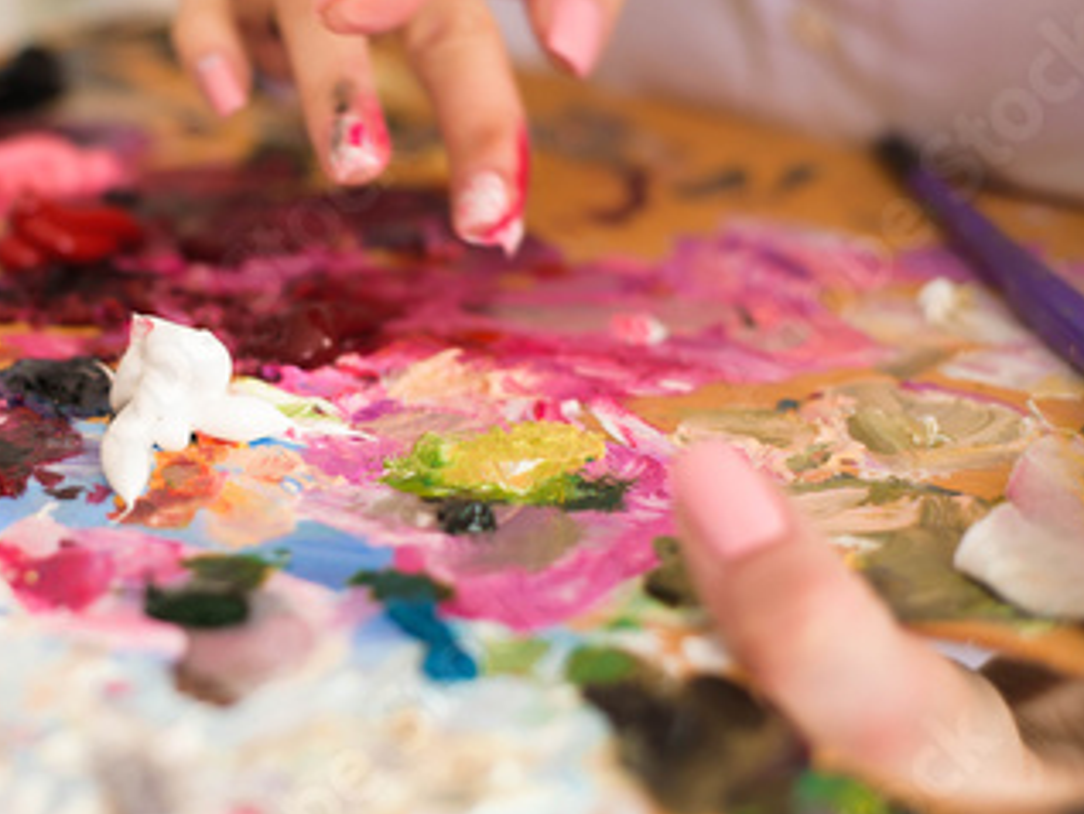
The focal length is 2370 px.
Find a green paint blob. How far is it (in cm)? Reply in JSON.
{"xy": [507, 466], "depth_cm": 38.6}
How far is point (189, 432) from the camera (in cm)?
39.3
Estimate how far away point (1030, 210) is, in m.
0.502
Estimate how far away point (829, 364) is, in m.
0.428
